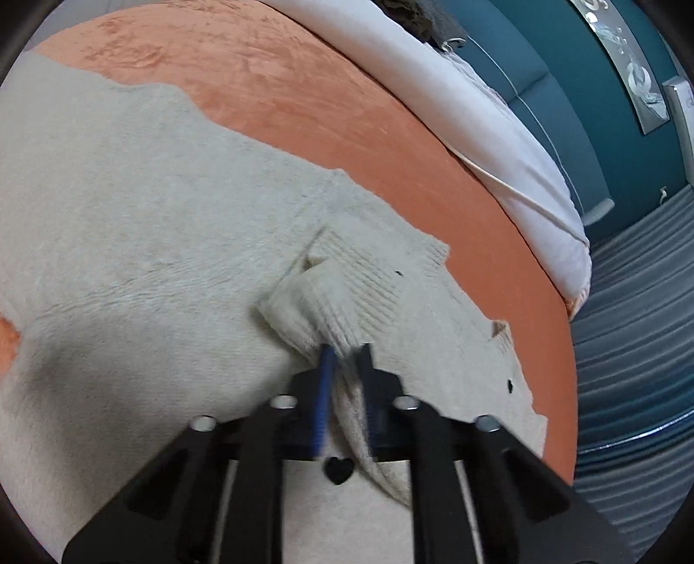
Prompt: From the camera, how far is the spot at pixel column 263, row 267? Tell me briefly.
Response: Along the camera's viewing axis, the spot at pixel column 263, row 267 is 13.7 centimetres out.

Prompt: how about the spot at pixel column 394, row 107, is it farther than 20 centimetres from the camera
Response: Yes

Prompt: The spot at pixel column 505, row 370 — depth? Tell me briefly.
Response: The spot at pixel column 505, row 370 lies at roughly 26.3 centimetres from the camera.

